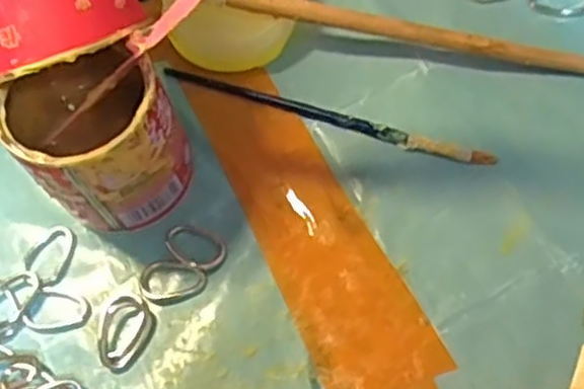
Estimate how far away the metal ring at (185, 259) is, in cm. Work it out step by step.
Edge pixels: (165, 236), (225, 258)
Real span across the view: about 2.9 cm
Apparent span = sqrt((225 - 165)^2 + (258 - 236)^2) = 64 px
Focal length: about 720 px
Distance = focal length * real span / apparent span = 720 * 2.9 / 64 = 32.6 cm
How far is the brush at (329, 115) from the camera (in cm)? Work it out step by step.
Edge pixels: (166, 73), (491, 163)
Real span across the view: about 16.3 cm
Apparent span = sqrt((491 - 166)^2 + (163 - 73)^2) = 337 px
Distance = focal length * real span / apparent span = 720 * 16.3 / 337 = 34.8 cm
